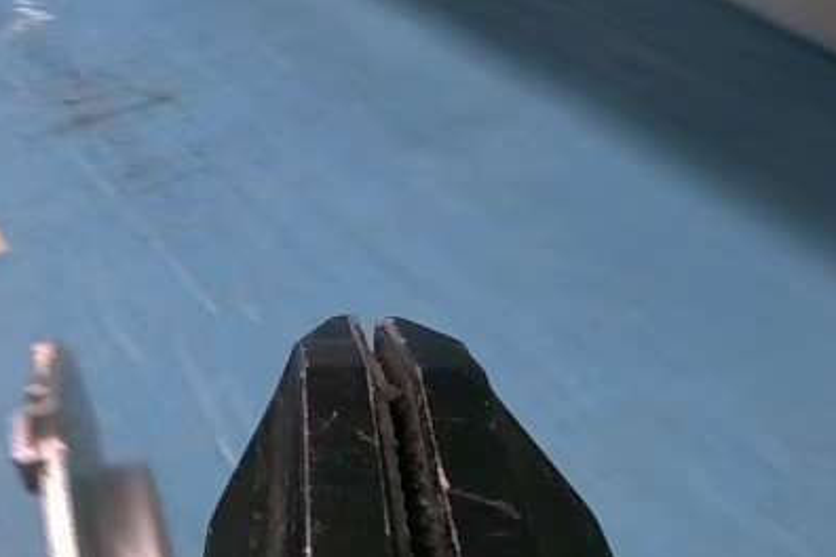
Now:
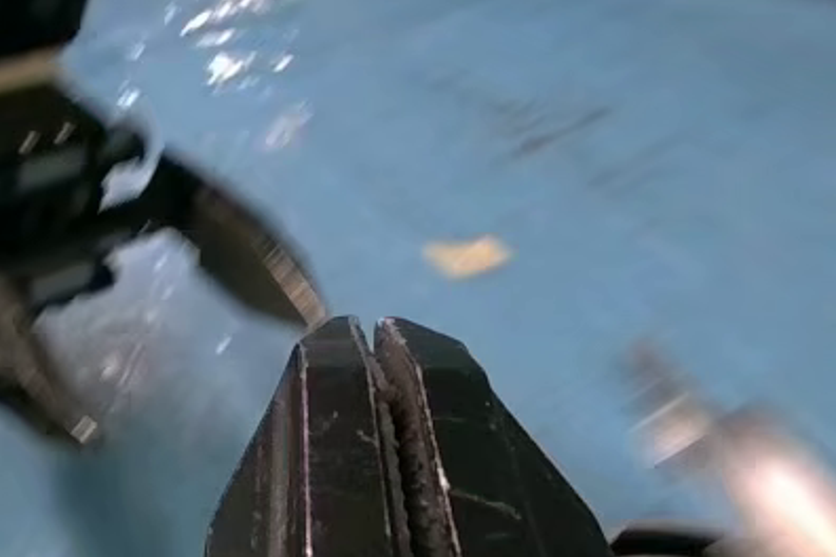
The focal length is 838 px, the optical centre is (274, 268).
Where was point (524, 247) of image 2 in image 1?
[33, 241]
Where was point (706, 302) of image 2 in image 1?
[185, 326]
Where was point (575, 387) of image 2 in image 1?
[14, 414]
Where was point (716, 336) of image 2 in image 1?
[181, 366]
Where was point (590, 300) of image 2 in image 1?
[70, 311]
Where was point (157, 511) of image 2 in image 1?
out of view
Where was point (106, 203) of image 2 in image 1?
out of view
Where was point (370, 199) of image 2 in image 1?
out of view
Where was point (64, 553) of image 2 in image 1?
out of view
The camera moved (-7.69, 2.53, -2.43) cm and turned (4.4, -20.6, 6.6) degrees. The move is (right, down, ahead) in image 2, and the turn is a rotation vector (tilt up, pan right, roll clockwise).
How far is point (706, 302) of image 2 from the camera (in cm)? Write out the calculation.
Same point in image 1: (185, 326)
Lens distortion: small
Corrected for the turn = (185, 326) rotated by (-4.4, 20.6, -6.6) degrees = (503, 387)
Disparity in x = 503 − 706 = -203 px
Pixels from centre = 503 − 274 = 229 px
Depth = (focal length × move right − pixels from centre × move ahead) ÷ disparity = (838 × (-7.69) − 229 × (-2.43)) ÷ (-203) = (-6444.22 − (-556.47)) ÷ (-203) = -5887.75 ÷ (-203) = 29.0 cm
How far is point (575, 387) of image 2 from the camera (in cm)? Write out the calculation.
Same point in image 1: (14, 414)
Lens distortion: small
Corrected for the turn = (14, 414) rotated by (-4.4, 20.6, -6.6) degrees = (343, 486)
Disparity in x = 343 − 575 = -232 px
Pixels from centre = 343 − 274 = 69 px
Depth = (focal length × move right − pixels from centre × move ahead) ÷ disparity = (838 × (-7.69) − 69 × (-2.43)) ÷ (-232) = (-6444.22 − (-167.67)) ÷ (-232) = -6276.55 ÷ (-232) = 27.1 cm
